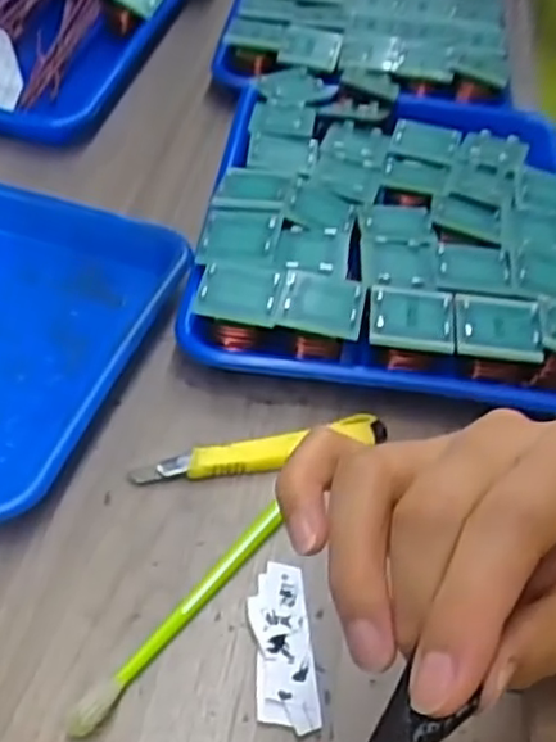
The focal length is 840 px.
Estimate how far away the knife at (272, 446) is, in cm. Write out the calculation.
Edge pixels: (128, 481), (386, 429)
True span across the view: about 14.0 cm
Span in the image = sqrt((386 - 128)^2 + (481 - 429)^2) = 263 px
Distance from the camera = focal length * true span / span in the image = 840 * 14.0 / 263 = 44.7 cm
